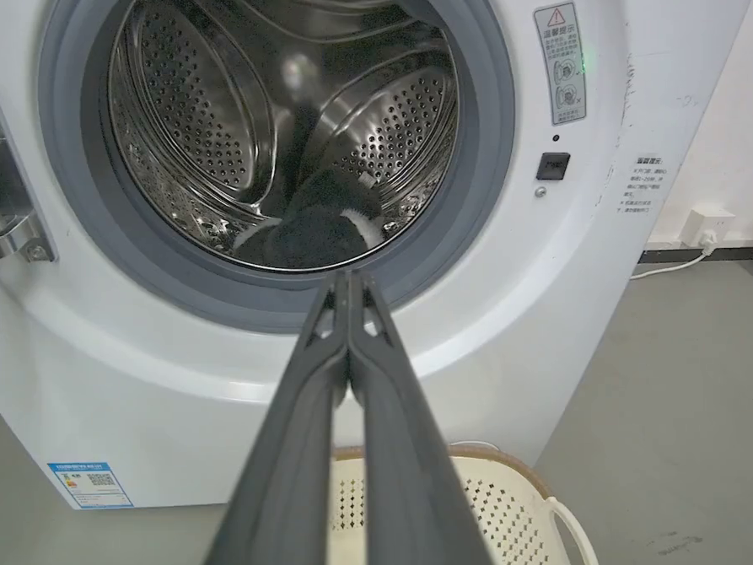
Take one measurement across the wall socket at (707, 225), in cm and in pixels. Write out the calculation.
Real size ≈ 10.8 cm
Opposite edges: (696, 248), (716, 207)
Size in the image = sqrt((716 - 696)^2 + (248 - 207)^2) = 46 px
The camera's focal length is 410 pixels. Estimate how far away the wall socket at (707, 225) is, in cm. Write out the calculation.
Depth = focal length * real size / size in the image = 410 * 10.8 / 46 = 96.3 cm
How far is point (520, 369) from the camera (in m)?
0.422
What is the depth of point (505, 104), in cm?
29.0
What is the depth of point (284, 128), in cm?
66.5
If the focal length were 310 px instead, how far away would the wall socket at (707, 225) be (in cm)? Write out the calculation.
Depth = focal length * real size / size in the image = 310 * 10.8 / 46 = 72.8 cm
